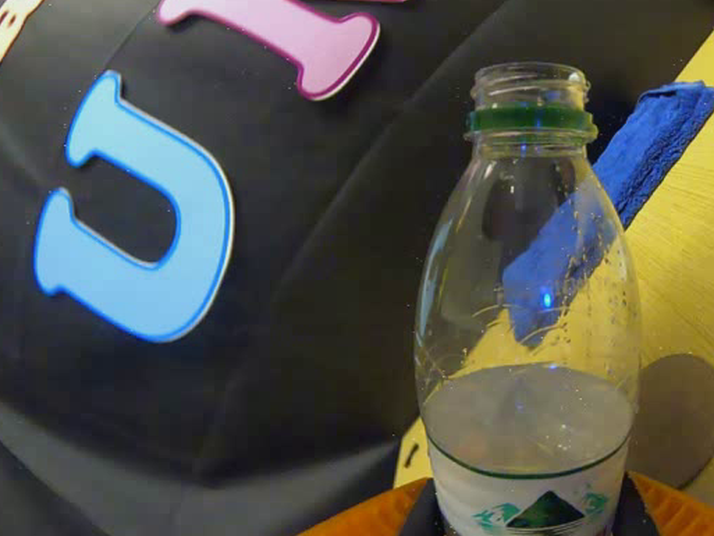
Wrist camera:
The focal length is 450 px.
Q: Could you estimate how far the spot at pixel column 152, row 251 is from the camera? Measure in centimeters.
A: Around 49.9cm
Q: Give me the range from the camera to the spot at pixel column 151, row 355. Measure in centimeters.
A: Around 56.9cm
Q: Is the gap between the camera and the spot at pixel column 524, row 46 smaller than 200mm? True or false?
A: False
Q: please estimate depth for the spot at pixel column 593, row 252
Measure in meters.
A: Around 0.084m
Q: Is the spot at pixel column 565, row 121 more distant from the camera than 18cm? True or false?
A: False
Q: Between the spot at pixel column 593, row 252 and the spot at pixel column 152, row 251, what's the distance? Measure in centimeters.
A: Around 51.2cm
